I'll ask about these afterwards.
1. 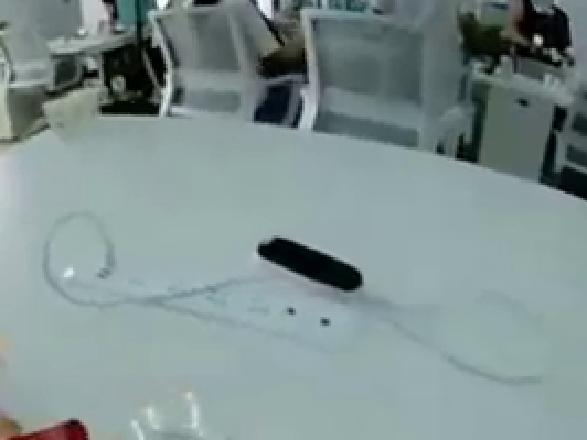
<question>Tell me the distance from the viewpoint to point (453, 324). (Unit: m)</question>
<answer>Somewhere near 0.341 metres.</answer>
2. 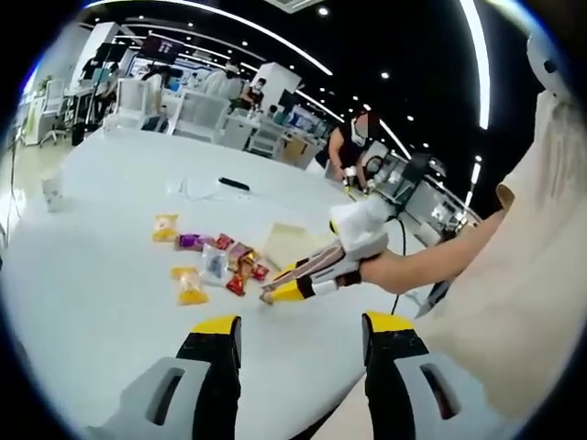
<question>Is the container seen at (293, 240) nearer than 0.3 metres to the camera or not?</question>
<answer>No</answer>
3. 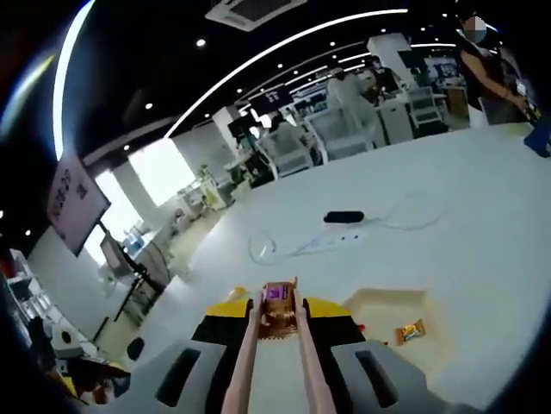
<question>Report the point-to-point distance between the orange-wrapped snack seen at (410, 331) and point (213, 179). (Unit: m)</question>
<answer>I'd say 3.841 metres.</answer>
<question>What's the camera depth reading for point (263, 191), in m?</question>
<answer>Looks like 1.034 metres.</answer>
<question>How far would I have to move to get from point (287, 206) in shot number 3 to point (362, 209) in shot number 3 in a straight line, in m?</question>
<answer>~0.320 metres</answer>
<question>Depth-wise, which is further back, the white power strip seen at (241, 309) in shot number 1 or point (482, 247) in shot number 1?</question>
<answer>Point (482, 247) in shot number 1 is farther.</answer>
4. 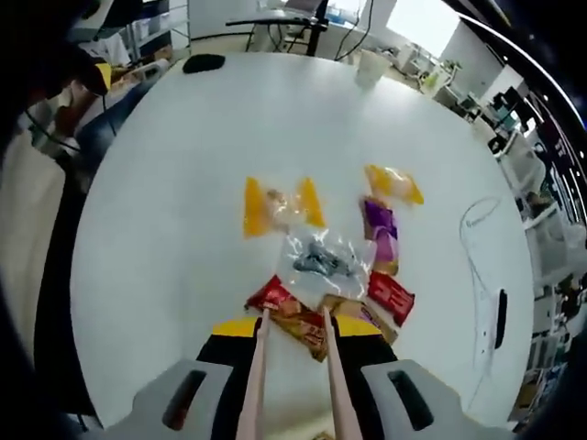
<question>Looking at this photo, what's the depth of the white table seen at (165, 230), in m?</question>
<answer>Roughly 0.160 metres from the viewpoint.</answer>
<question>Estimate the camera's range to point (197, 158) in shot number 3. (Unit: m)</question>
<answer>Its depth is about 5.230 metres.</answer>
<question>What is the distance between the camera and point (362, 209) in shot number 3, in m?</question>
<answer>I'd estimate 0.481 metres.</answer>
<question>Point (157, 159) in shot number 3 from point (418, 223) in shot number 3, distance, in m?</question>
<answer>I get 5.574 metres.</answer>
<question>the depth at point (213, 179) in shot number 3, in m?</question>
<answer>Its depth is about 3.584 metres.</answer>
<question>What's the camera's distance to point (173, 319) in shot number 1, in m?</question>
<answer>Roughly 0.313 metres from the viewpoint.</answer>
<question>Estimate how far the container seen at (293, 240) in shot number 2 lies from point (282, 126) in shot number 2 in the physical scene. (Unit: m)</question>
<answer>My estimate is 2.976 metres.</answer>
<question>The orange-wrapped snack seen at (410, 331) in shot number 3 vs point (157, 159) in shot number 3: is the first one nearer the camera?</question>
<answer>Yes</answer>
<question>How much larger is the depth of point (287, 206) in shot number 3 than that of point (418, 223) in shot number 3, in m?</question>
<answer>Around 0.401 metres, I think.</answer>
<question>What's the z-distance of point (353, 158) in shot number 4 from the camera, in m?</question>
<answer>Close to 0.234 metres.</answer>
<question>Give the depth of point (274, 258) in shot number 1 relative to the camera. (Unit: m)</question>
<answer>Its depth is about 0.365 metres.</answer>
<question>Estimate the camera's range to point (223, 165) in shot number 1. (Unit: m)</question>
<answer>Estimated at 0.502 metres.</answer>
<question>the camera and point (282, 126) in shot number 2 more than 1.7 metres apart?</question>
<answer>Yes</answer>
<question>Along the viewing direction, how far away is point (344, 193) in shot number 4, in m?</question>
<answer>About 0.210 metres.</answer>
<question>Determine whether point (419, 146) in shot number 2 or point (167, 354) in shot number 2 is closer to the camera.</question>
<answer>Going with point (167, 354) in shot number 2.</answer>
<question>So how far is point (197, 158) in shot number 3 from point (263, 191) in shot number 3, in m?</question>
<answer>Estimated: 5.146 metres.</answer>
